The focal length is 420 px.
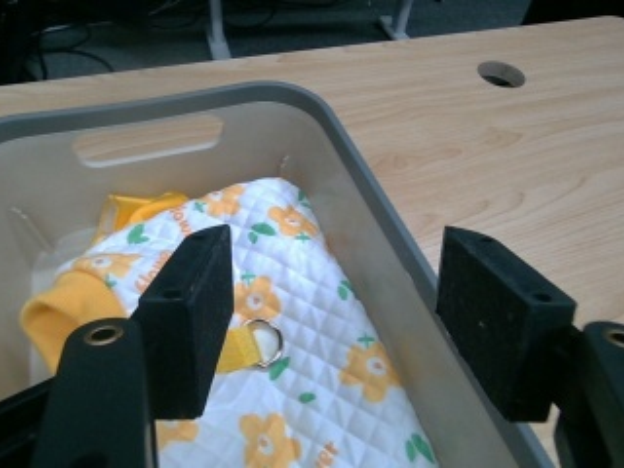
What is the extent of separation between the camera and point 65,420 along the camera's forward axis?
5.0cm

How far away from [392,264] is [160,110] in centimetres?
14.7

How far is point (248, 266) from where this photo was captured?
0.221 meters

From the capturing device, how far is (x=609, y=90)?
1.448 ft

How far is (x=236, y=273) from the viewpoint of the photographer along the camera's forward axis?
0.219m

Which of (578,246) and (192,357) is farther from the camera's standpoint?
(578,246)

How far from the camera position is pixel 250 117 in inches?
9.90

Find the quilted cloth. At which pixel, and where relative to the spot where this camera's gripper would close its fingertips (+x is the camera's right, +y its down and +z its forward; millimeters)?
(312,322), offset (-5, 37, 98)

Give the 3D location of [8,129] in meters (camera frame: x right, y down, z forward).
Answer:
(-0.151, -0.052, 0.203)

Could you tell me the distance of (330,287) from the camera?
218 mm

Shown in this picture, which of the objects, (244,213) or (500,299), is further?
(244,213)

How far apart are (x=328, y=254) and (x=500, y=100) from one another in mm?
287

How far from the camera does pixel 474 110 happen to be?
400 millimetres

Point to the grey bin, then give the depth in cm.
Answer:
[8, 125], 20.3 cm

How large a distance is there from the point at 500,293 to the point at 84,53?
1791 millimetres

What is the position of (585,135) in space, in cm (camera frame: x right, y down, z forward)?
(24.9, -9.0, 39.2)

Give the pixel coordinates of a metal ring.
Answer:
[266, 342]

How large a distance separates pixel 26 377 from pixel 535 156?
0.396 metres

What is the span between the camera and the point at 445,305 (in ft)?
0.331

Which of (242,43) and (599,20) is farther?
(242,43)
